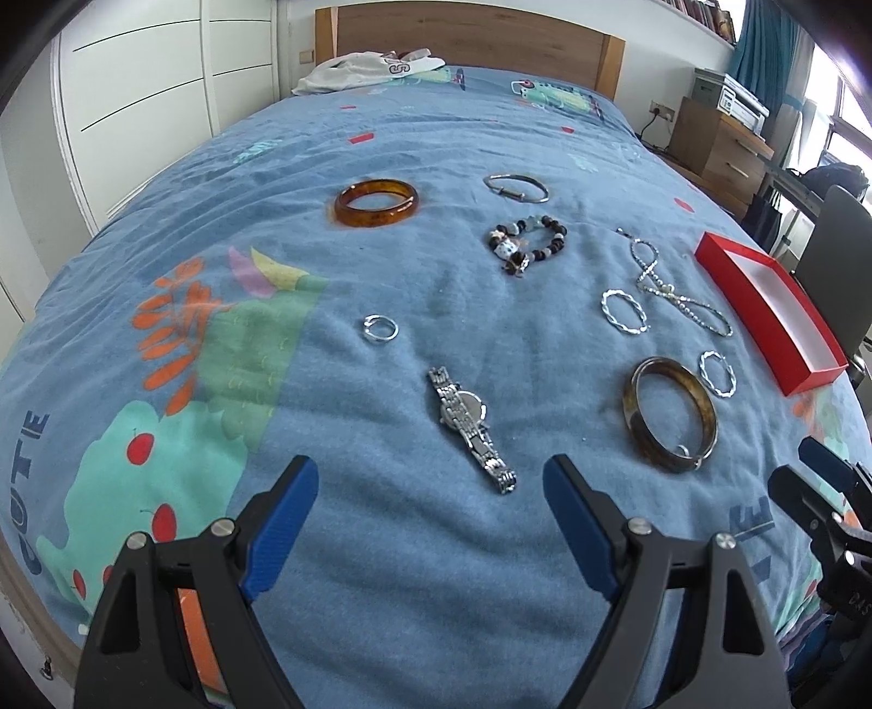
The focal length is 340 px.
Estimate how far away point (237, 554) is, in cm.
6.2
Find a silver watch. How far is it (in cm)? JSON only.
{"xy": [464, 412], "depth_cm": 16.4}
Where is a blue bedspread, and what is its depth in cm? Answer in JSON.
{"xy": [198, 350], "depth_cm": 17.5}
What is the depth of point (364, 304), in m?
0.20
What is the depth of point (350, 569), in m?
0.12
